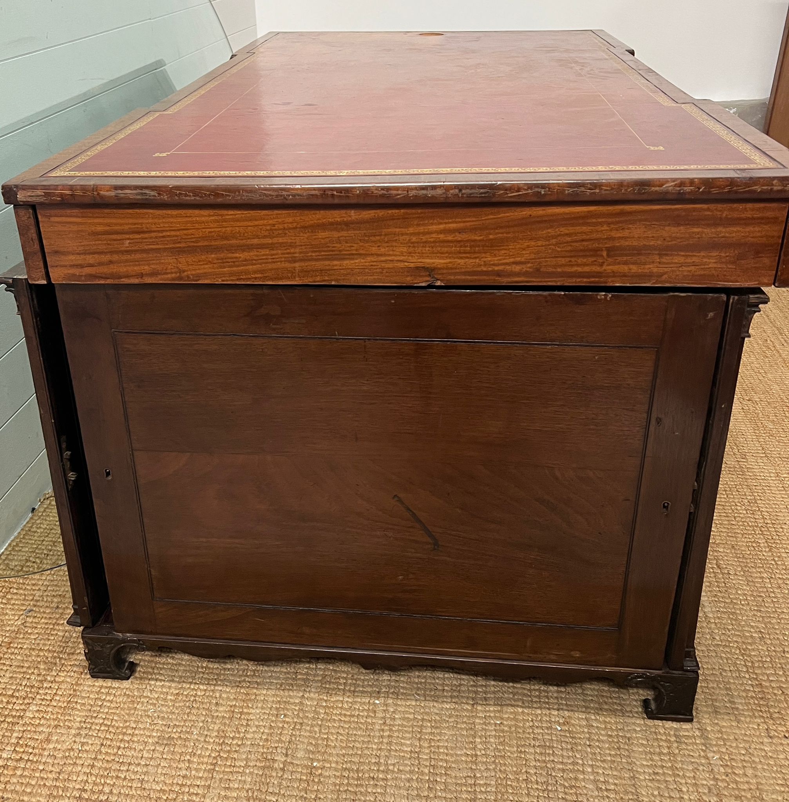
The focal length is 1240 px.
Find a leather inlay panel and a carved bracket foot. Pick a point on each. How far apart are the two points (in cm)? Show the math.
Leather inlay panel: pixel (424, 114), depth ~ 176.2 cm
Carved bracket foot: pixel (668, 694), depth ~ 167.6 cm
Offset in the image plane ~ 86.7 cm
Depth offset = 176.2 - 167.6 = 8.6 cm
Distance = sqrt(offset in the image plane**2 + depth offset**2) = sqrt(86.7**2 + 8.6**2) = 87.1 cm
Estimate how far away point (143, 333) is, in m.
1.55
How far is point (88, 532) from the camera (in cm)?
169.9
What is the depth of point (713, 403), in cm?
151.9
